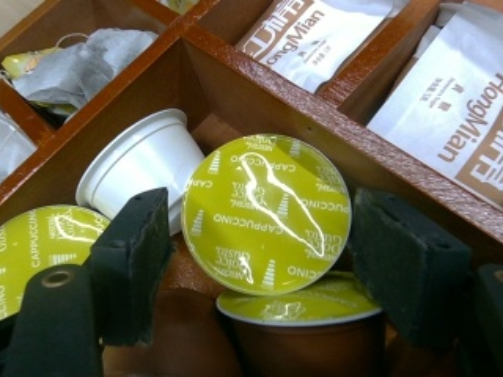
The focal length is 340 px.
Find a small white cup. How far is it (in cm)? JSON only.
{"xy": [151, 159], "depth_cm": 11.5}
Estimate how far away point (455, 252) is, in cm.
6.2
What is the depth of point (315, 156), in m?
0.112
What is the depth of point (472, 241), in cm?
8.7
